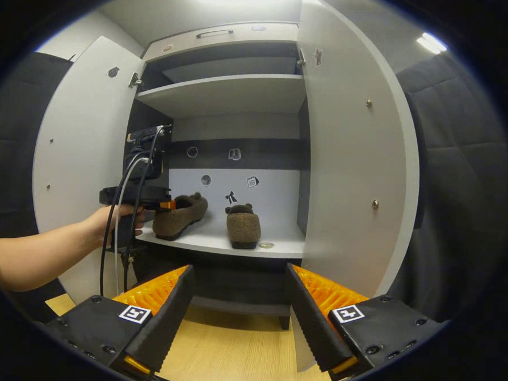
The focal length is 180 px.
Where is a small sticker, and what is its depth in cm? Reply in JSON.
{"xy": [349, 313], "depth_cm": 5.9}
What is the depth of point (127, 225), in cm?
27.0
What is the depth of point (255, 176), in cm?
66.3
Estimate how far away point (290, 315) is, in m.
0.340
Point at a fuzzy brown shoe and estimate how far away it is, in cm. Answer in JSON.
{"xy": [243, 221], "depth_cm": 38.5}
